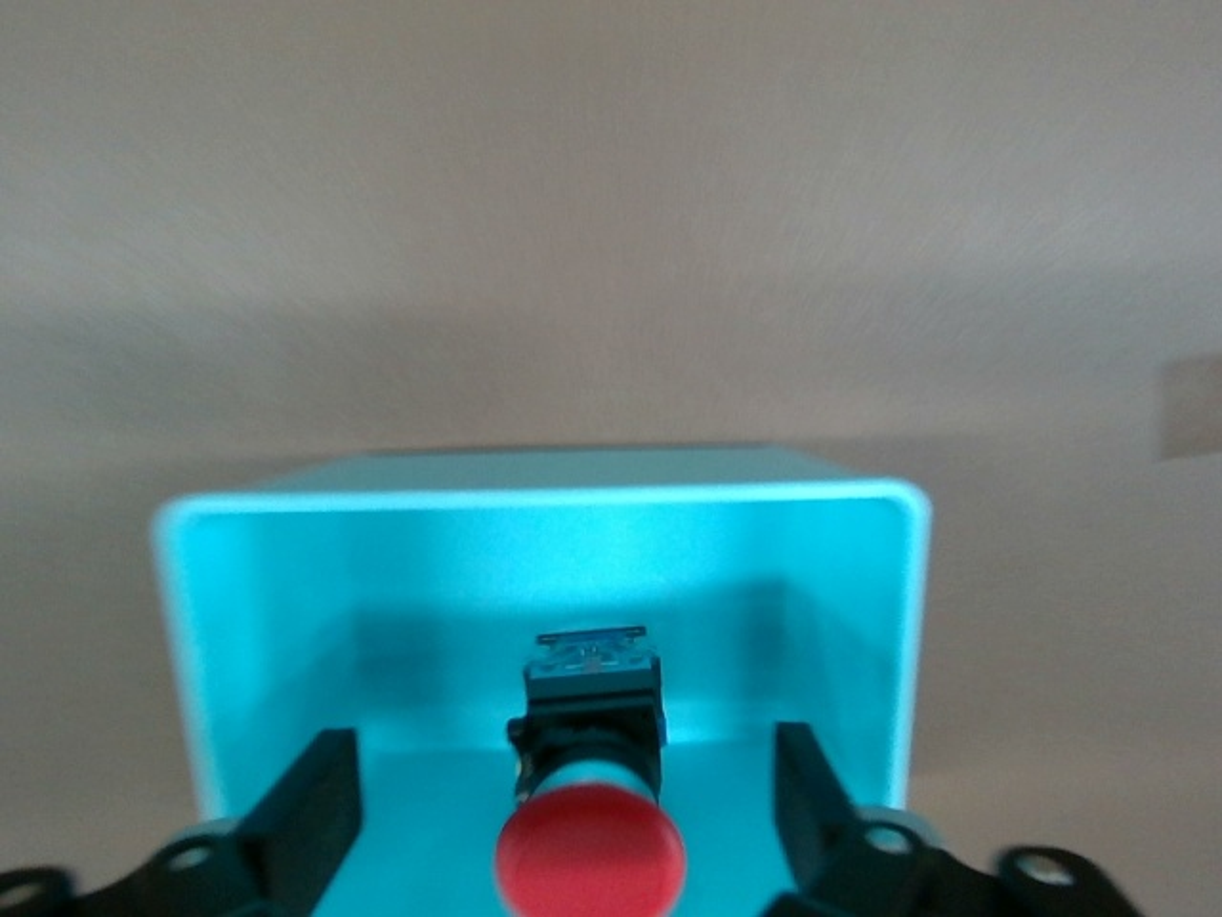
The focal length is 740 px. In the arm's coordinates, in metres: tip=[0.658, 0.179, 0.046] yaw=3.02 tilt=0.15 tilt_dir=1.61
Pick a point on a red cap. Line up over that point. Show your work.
Red cap: pixel (587, 849)
Spot straight below the gripper: (570, 746)
Offset right in the image ≈ 0.004 m
Offset up in the image ≈ -0.008 m
Image right, in the arm's axes = (cos(yaw), sin(yaw)) = (cos(3.02), sin(3.02)) = (-0.993, 0.121)
Image up, in the arm's axes = (-sin(yaw), cos(yaw)) = (-0.121, -0.993)
Move = offset right × image right + offset up × image up = 0.004 × (-0.993, 0.121) + (-0.008) × (-0.121, -0.993) = (-0.003, 0.008) m
Target = tip + move = (0.658, 0.179) + (-0.003, 0.008) = (0.655, 0.187) m
Length of the move = √((-0.003)² + 0.008²) = 0.009 m
Already lined up (within 0.02 m)? 0.009 < 0.02, so yes
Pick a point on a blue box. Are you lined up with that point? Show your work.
Blue box: pixel (371, 593)
Spot straight below the gripper: (570, 746)
Offset right in the image ≈ -0.060 m
Offset up in the image ≈ 0.013 m
Image right, in the arm's axes = (cos(yaw), sin(yaw)) = (cos(3.02), sin(3.02)) = (-0.993, 0.121)
Image up, in the arm's axes = (-sin(yaw), cos(yaw)) = (-0.121, -0.993)
Move = offset right × image right + offset up × image up = -0.060 × (-0.993, 0.121) + 0.013 × (-0.121, -0.993) = (0.058, -0.020) m
Target = tip + move = (0.658, 0.179) + (0.058, -0.020) = (0.716, 0.159) m
Length of the move = √(0.058² + (-0.020)²) = 0.061 m
Lined up (within 0.02 m)? 0.061 ≥ 0.02, so no
